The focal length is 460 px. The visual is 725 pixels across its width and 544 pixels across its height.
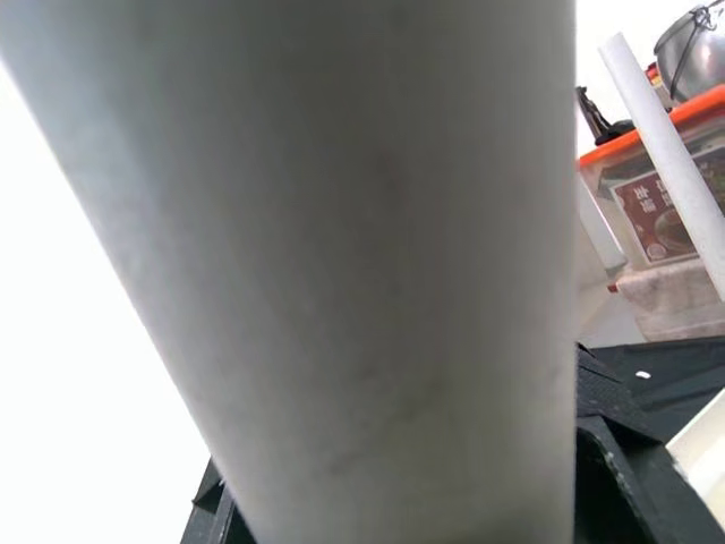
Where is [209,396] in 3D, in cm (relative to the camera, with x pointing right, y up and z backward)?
(-2.0, -1.7, -6.1)

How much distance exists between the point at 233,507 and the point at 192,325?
0.033 m

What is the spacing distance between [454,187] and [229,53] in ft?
0.083

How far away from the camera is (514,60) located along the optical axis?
4.7 cm

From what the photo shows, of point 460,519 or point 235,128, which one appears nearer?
point 235,128

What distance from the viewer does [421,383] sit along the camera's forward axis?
5.6cm

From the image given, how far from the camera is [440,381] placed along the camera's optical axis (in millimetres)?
56

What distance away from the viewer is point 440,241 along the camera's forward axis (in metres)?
0.050

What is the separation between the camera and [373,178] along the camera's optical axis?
4.6cm

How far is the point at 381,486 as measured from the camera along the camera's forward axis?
0.201 feet

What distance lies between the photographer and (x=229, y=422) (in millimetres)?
61

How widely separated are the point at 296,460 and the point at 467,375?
0.99 inches

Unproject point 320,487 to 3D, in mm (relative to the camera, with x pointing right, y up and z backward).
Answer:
(-6, -30, -62)

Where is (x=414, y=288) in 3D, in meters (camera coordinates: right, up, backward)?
(0.006, -0.002, -0.051)

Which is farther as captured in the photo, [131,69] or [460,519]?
[460,519]

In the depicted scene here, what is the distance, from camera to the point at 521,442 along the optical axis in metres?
0.063

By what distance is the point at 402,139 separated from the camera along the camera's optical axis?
4.6 cm

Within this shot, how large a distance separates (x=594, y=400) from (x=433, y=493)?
30 millimetres
